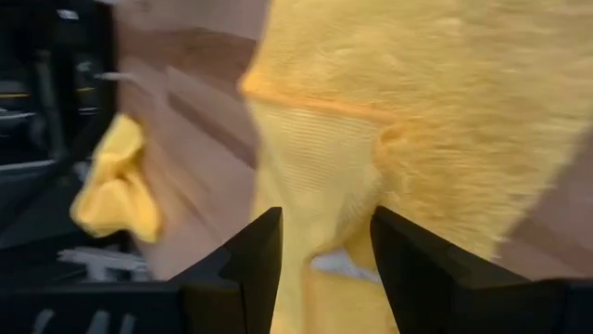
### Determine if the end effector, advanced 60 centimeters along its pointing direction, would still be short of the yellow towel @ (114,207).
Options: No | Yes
No

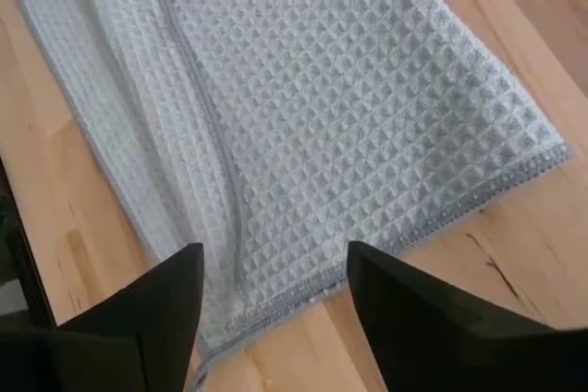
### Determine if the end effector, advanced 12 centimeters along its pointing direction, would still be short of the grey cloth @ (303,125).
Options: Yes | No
No

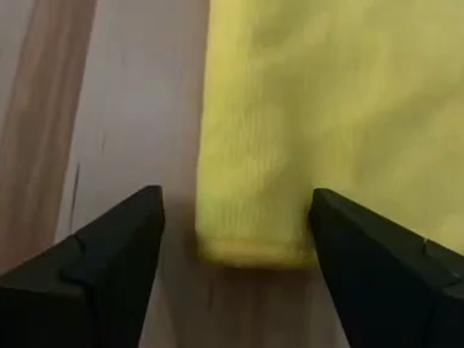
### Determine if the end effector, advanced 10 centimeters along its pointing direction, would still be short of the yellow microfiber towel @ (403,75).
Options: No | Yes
No

